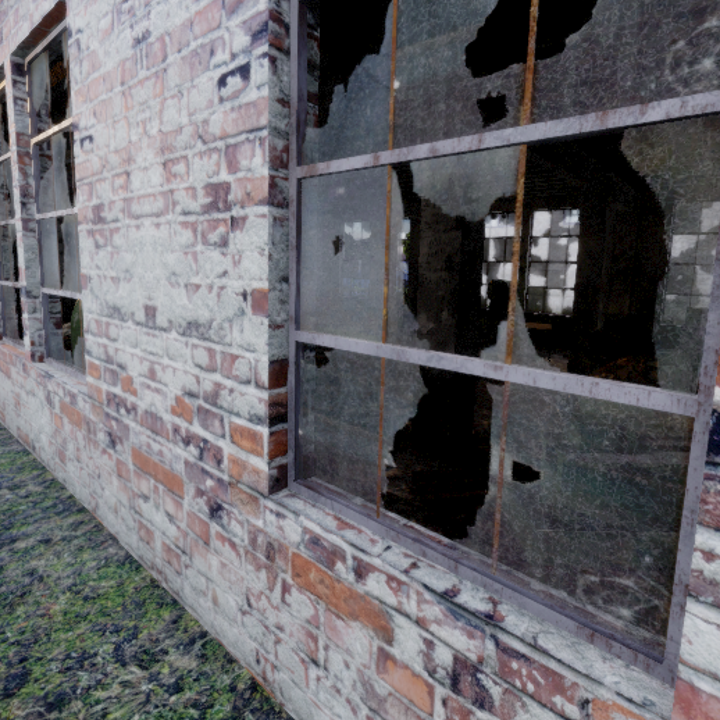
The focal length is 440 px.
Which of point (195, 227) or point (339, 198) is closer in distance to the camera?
point (195, 227)

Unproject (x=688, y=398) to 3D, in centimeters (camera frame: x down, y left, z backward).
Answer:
(10, -88, -114)

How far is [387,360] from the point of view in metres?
10.8

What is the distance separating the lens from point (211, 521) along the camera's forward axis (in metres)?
2.76

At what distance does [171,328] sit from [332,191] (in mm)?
9323

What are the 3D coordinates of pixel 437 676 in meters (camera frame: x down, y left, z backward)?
(1.16, -0.29, -1.71)

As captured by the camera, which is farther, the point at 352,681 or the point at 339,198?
the point at 339,198

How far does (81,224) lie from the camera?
12.1 feet

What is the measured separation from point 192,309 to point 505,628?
2175mm

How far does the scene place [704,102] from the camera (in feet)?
3.33

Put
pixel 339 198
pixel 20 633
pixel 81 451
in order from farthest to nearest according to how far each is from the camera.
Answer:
pixel 339 198 > pixel 81 451 > pixel 20 633

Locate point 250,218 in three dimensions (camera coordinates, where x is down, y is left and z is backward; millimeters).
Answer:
(-688, 520, -2141)

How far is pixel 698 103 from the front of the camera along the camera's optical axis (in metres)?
1.02

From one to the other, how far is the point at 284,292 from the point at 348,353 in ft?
30.9

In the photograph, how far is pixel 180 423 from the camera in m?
2.90

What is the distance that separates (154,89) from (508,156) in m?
7.81

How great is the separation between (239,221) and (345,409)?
5051 millimetres

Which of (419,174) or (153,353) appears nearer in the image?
(153,353)

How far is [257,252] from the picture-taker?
213cm

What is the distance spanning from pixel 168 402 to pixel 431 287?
3.11 m

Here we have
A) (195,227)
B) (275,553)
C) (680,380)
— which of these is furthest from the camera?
(680,380)

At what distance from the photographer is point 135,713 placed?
2456 millimetres

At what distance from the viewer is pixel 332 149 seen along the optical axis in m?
8.57
